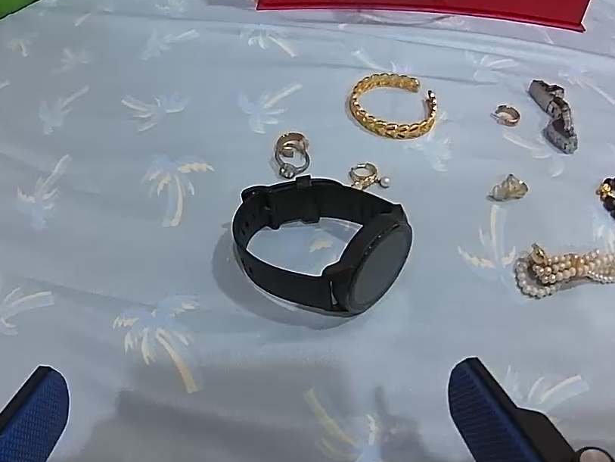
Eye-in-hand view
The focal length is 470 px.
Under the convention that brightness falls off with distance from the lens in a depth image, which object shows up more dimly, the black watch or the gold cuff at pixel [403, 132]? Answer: the gold cuff
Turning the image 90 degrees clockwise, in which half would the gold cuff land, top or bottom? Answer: bottom
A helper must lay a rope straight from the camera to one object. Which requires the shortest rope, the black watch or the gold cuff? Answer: the black watch
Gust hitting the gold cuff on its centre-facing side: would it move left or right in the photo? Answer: right
